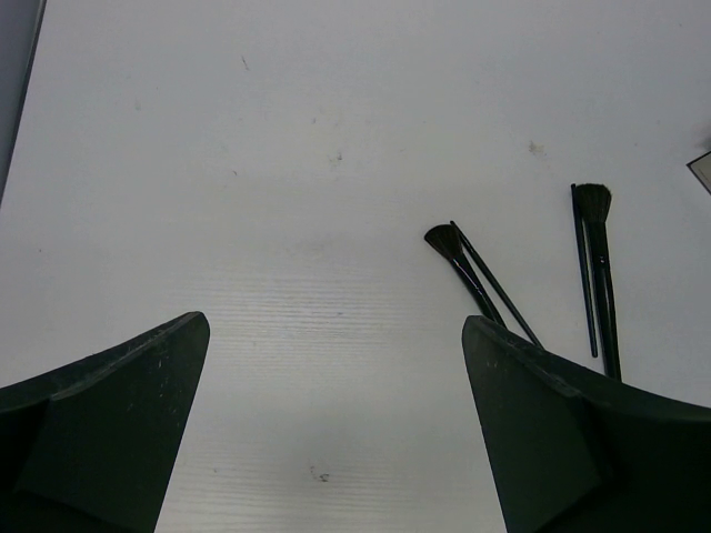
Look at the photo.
* **distance camera to the point at [463, 27]:** 45.2 centimetres
* **the point at [392, 301] camera range:** 37.6 centimetres
* **dist the point at [392, 301] to the point at [292, 504]:** 17.9 centimetres
* **depth reading for the point at [547, 148]:** 42.4 centimetres
* **farther from lens, the point at [533, 452] or the point at [593, 317]:** The point at [593, 317]
* **the point at [292, 504] z distance from camera:** 33.2 centimetres
* **Euclidean distance the point at [391, 409] to the point at [463, 27]:** 39.2 centimetres
* **estimated depth of the point at [391, 409]:** 35.5 centimetres
